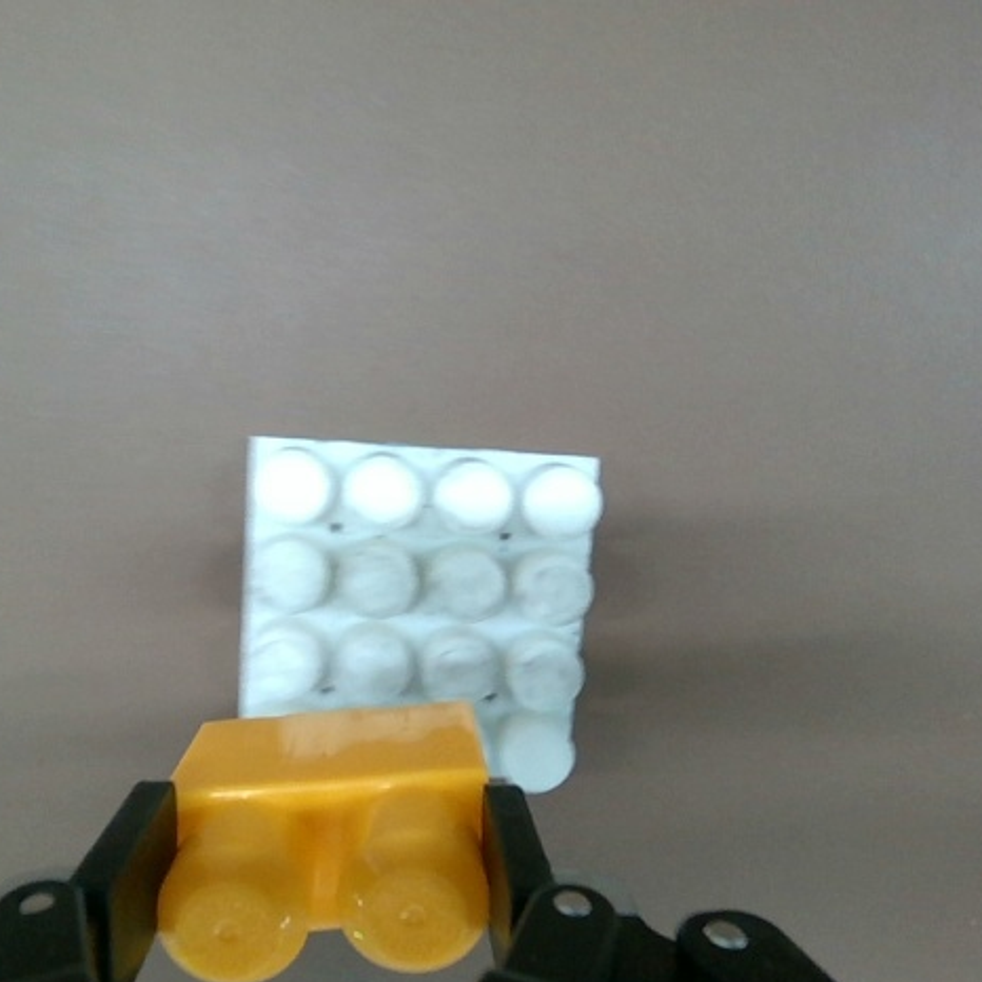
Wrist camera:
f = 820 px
the yellow block depth value (centimetres): 15.0
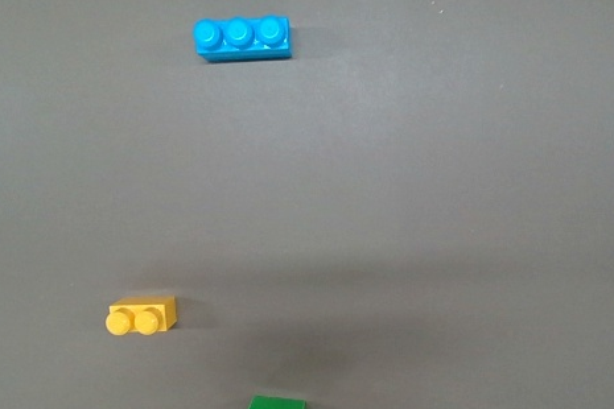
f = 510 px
the yellow block depth value (centimetres): 54.8
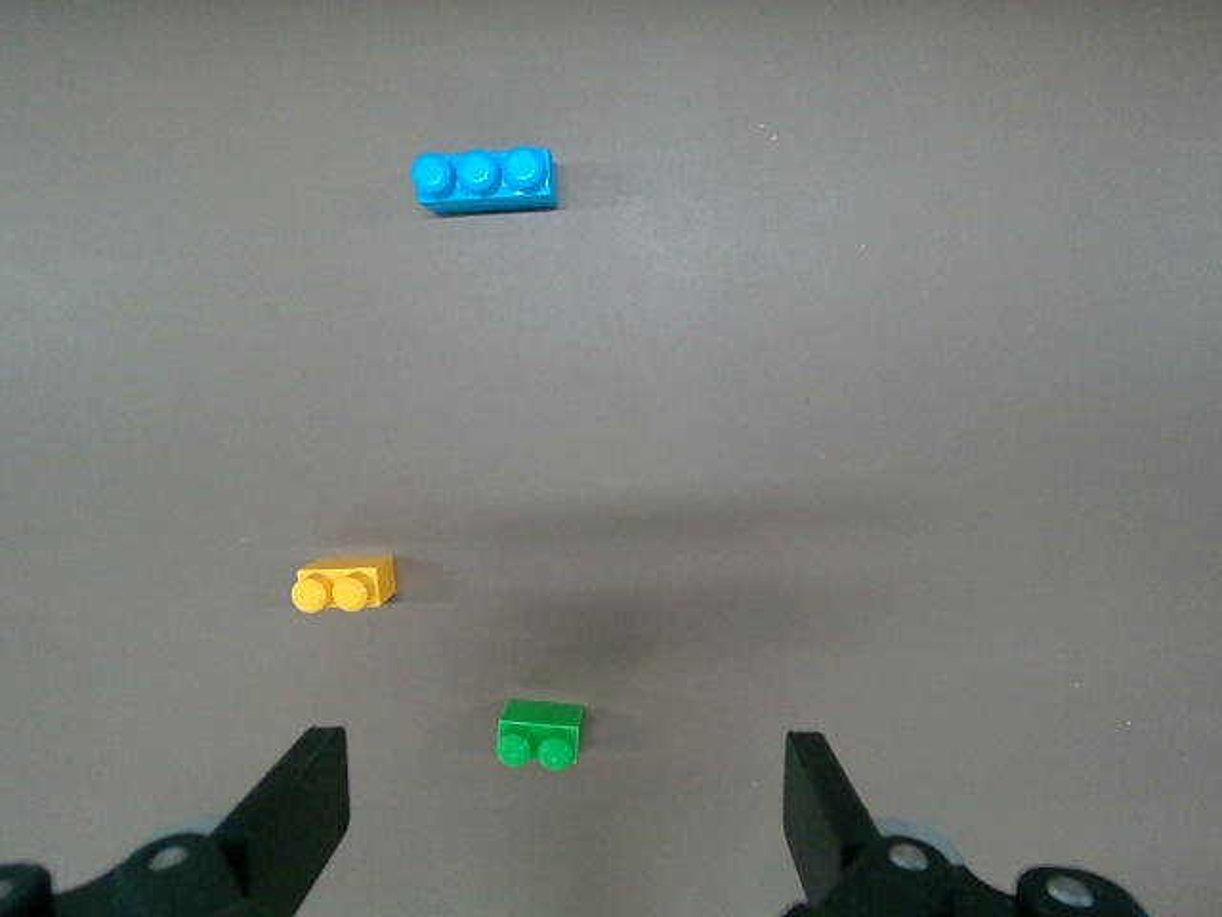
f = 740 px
the yellow block depth value (centimetres): 54.7
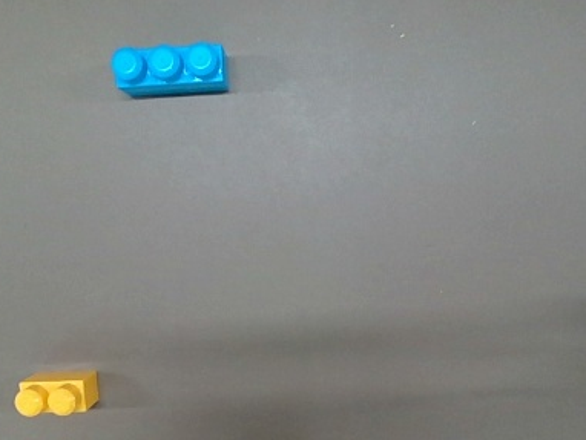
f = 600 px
the block at <164, 69> depth value (centimetres): 49.5
